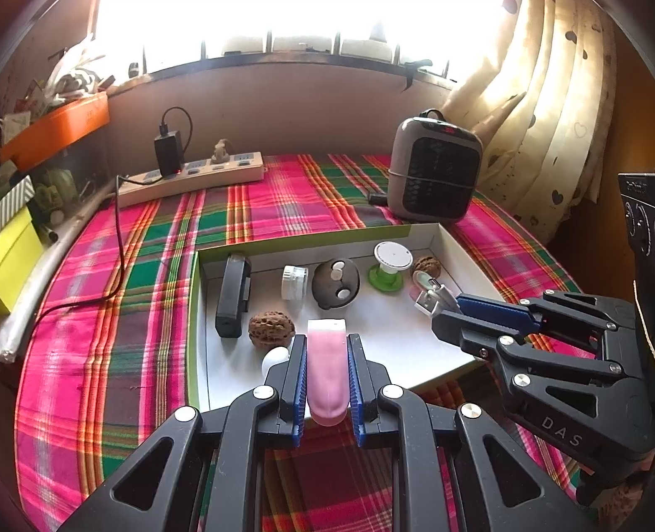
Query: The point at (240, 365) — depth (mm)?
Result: Approximately 161 mm.
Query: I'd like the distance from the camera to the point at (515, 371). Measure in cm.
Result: Close to 8.1 cm.
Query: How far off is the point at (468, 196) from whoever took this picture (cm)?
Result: The point at (468, 196) sits about 28.7 cm away.
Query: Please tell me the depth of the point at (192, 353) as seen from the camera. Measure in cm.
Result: Maybe 13.5 cm.
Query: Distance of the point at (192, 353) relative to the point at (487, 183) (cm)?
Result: Estimated: 76.0 cm.
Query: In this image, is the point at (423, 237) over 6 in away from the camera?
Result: Yes
